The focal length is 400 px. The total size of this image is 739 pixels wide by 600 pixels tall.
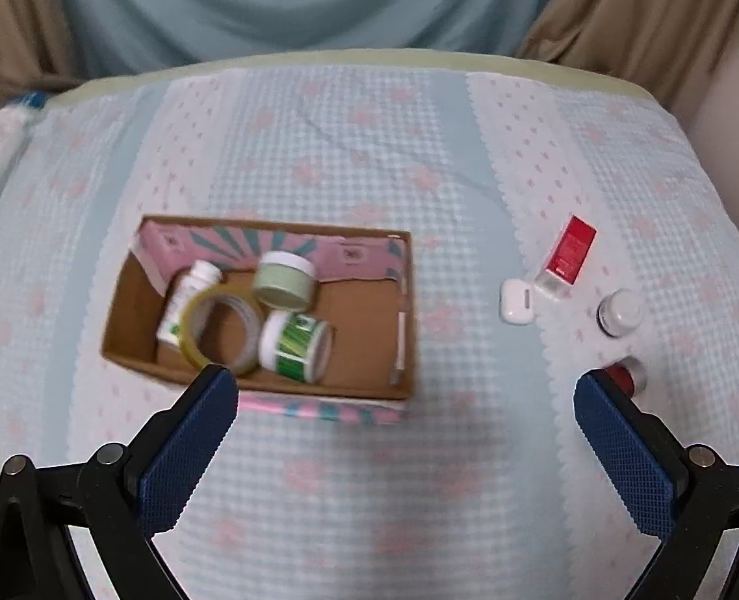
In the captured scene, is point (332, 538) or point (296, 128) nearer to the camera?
point (332, 538)

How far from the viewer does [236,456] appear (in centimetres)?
39.5

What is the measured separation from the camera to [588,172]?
0.56m

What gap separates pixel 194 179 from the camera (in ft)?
1.81

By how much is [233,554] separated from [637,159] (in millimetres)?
854

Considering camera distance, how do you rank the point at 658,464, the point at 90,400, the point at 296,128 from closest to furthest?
the point at 658,464, the point at 90,400, the point at 296,128

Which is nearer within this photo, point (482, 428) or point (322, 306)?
point (482, 428)

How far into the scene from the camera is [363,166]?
1.826 feet

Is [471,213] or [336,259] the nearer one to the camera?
[336,259]

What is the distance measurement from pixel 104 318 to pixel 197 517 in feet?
0.92

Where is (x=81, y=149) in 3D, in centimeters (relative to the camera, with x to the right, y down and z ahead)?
(-56.2, -26.6, 58.1)

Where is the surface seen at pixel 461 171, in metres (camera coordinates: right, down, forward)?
(0.133, -0.188, 0.556)

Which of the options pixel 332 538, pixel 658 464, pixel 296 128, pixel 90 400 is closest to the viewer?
pixel 658 464

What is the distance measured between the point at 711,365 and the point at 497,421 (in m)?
0.35

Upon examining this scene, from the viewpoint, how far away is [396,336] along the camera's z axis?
451 millimetres

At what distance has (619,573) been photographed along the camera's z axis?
31.5 centimetres

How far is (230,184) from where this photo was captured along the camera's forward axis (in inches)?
21.56

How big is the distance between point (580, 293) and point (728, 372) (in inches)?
11.30

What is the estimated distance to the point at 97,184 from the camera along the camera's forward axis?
546 mm

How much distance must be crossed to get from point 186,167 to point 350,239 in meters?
0.34

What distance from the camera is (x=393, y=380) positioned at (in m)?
0.42

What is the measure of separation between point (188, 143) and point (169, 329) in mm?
347

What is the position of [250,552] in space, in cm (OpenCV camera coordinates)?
(-13.0, 26.7, 34.8)
